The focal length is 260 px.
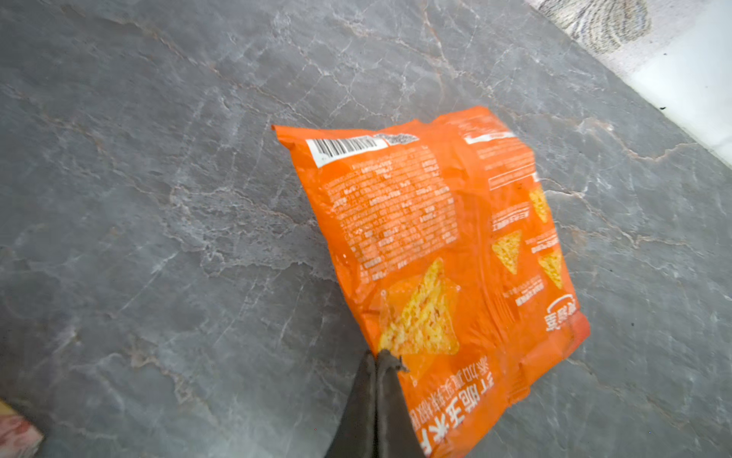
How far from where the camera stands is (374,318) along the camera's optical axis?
9.0 cm

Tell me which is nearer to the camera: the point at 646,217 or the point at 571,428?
the point at 571,428

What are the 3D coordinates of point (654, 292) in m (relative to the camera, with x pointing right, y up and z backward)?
(0.183, -0.045, -0.170)

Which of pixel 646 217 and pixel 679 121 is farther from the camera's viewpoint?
pixel 679 121

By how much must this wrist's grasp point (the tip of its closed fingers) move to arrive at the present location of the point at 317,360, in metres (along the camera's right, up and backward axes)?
(-0.026, -0.012, -0.027)

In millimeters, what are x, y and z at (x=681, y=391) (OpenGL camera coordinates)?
(186, -98, -157)

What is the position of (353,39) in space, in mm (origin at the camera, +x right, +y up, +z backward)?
(-15, 110, -169)

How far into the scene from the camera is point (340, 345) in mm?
125

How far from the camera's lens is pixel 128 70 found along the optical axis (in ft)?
0.446

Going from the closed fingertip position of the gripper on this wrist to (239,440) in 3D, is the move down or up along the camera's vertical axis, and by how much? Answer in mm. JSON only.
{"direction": "down", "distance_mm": 37}

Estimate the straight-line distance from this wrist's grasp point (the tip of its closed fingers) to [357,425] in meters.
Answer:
0.037

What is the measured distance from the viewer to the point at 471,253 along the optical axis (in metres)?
0.110

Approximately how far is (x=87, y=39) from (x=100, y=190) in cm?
8.0

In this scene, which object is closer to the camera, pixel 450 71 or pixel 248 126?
pixel 248 126

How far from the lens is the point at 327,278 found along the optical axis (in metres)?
0.131

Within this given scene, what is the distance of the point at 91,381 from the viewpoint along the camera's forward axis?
0.345 ft

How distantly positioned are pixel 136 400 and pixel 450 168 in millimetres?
161

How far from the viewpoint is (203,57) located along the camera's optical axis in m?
0.146

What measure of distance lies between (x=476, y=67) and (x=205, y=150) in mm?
181

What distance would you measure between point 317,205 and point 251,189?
0.059 m

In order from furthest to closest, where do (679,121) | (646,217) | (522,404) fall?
(679,121) → (646,217) → (522,404)

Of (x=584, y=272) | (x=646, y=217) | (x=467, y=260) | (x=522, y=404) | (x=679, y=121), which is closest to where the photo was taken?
(x=467, y=260)

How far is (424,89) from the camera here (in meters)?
0.171

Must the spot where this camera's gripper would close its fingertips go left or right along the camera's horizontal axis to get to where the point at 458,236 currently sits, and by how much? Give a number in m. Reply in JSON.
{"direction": "right", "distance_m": 0.036}

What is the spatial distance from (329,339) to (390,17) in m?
0.196

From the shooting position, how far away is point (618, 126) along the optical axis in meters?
0.200

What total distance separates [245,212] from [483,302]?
0.119m
